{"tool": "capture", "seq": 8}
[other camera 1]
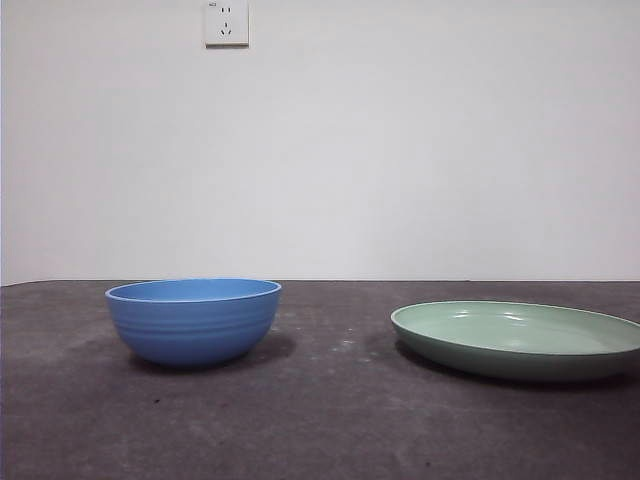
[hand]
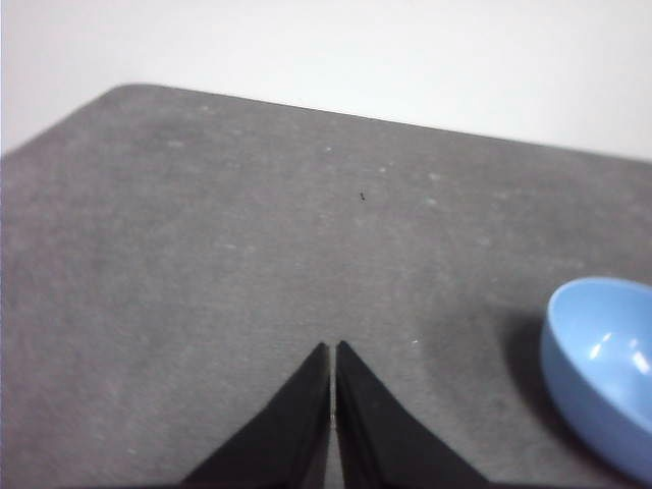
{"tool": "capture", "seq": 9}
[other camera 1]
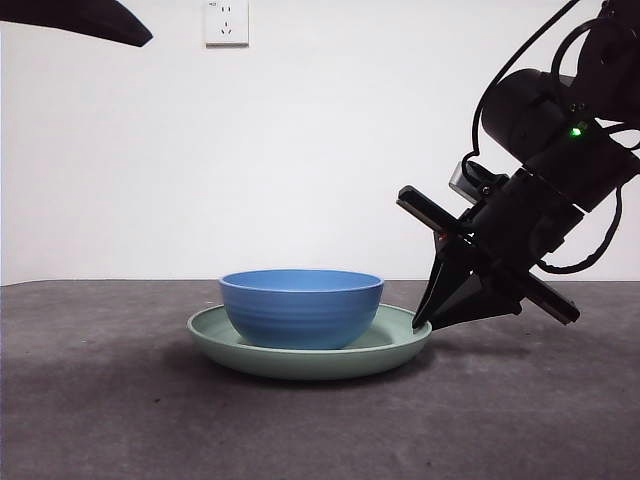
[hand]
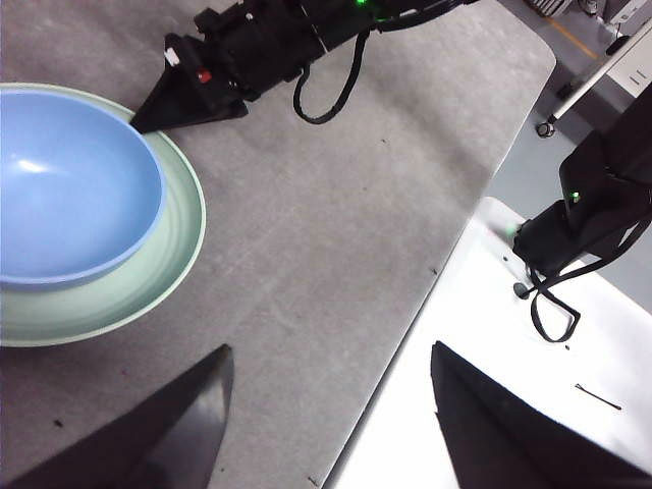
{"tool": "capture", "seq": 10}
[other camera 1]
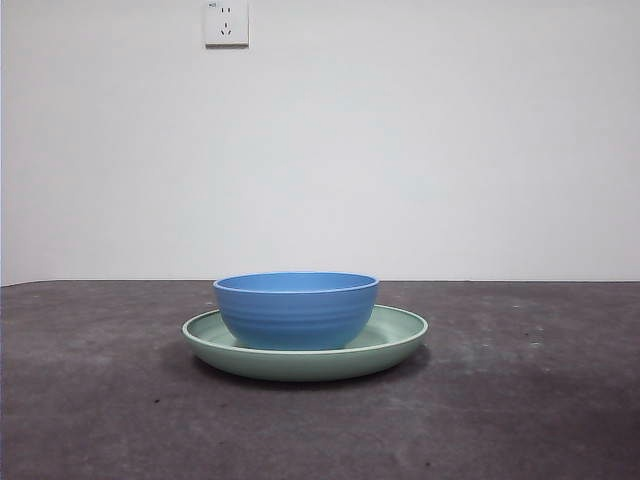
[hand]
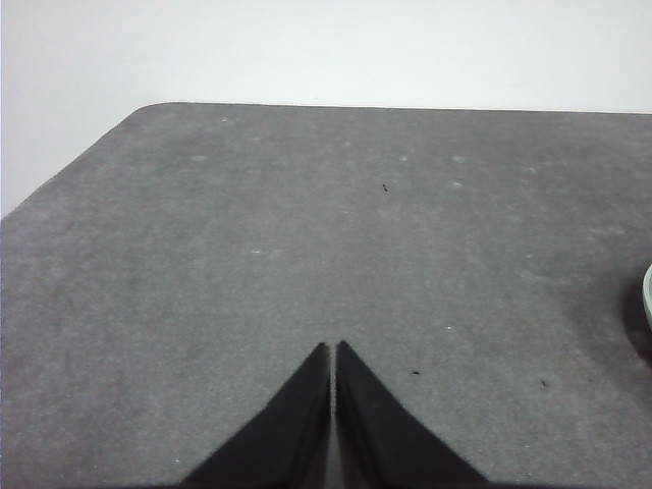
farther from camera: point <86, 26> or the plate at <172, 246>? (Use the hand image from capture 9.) point <86, 26>
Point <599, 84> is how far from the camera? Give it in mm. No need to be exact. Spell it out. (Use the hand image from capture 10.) six hundred eighty millimetres
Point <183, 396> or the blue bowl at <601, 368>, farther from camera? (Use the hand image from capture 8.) the blue bowl at <601, 368>
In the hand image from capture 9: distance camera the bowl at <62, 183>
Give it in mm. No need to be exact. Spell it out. three hundred twenty millimetres
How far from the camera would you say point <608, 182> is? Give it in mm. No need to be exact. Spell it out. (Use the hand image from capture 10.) four hundred ninety-five millimetres
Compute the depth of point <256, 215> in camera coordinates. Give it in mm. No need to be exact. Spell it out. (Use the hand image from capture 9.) three hundred ninety-four millimetres
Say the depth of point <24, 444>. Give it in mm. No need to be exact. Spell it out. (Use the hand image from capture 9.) two hundred fifty-four millimetres
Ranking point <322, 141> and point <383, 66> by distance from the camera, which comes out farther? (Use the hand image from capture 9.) point <383, 66>
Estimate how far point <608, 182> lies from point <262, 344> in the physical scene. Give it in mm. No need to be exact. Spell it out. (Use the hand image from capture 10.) four hundred seventeen millimetres
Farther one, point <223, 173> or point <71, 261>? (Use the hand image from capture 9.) point <223, 173>
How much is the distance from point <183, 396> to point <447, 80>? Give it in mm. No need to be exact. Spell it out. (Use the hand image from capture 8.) five hundred eighty-nine millimetres
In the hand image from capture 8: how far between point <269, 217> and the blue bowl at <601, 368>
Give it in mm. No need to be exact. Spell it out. two hundred seventy-five millimetres
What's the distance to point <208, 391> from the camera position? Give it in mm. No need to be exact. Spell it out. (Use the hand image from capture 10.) two hundred fifty-four millimetres
